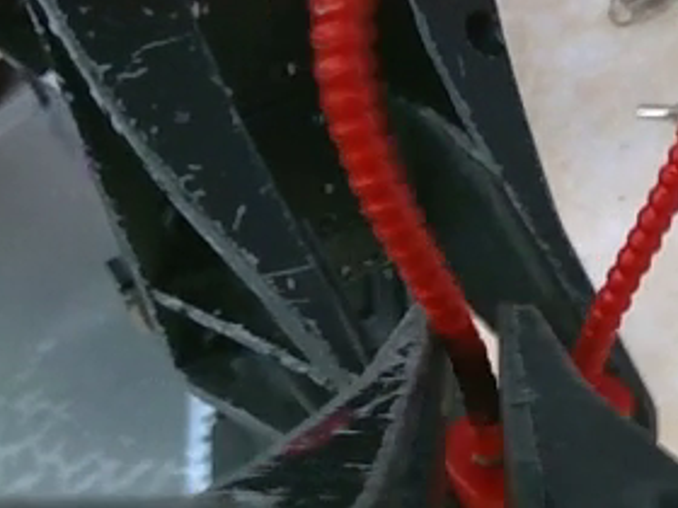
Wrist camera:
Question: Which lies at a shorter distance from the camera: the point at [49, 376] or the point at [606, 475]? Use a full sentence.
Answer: Between the point at [49, 376] and the point at [606, 475], the one closer to the camera is the point at [606, 475].

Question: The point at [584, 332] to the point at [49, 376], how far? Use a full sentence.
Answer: The distance of the point at [584, 332] from the point at [49, 376] is about 20.0 inches.

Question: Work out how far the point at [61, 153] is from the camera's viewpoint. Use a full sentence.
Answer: In camera coordinates, the point at [61, 153] has a depth of 29.5 inches.

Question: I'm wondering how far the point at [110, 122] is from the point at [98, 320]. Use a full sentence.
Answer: The direct distance between the point at [98, 320] and the point at [110, 122] works out to 17.9 inches.

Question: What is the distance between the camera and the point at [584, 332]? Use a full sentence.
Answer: In this image, the depth of the point at [584, 332] is roughly 6.0 inches.

